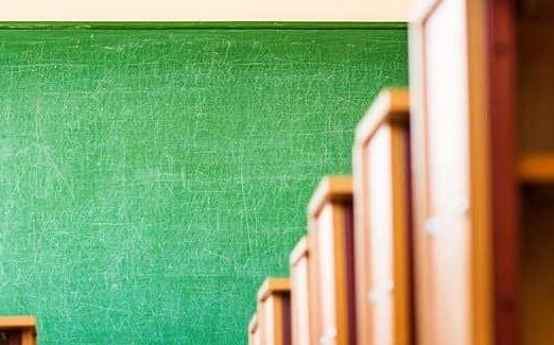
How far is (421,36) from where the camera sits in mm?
2521

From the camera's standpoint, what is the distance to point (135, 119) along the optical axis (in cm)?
759

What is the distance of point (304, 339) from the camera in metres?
3.82

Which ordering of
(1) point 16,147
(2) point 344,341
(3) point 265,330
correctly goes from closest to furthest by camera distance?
1. (2) point 344,341
2. (3) point 265,330
3. (1) point 16,147

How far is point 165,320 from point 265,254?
0.54 metres

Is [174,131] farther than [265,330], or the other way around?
[174,131]

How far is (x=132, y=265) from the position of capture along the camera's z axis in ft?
24.5

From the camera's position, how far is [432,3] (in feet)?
7.91

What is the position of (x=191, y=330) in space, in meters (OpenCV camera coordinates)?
(-0.38, 0.70, 7.46)

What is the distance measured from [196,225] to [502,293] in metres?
5.37

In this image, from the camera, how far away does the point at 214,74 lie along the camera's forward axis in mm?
7647

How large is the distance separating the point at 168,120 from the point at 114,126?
9.6 inches

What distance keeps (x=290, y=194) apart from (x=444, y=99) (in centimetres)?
523

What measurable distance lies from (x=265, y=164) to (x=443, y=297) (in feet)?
17.3

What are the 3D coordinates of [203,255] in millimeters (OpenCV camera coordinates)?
(-327, 367, 7520)

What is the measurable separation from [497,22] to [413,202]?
0.47m

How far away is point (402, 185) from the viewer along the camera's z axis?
2.70m

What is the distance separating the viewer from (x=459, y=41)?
2.27m

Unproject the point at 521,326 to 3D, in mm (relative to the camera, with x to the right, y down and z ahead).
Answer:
(338, 213, 2366)

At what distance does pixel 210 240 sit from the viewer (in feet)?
24.7

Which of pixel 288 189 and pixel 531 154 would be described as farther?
pixel 288 189

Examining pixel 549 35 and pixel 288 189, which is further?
pixel 288 189

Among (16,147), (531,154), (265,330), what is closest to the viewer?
(531,154)
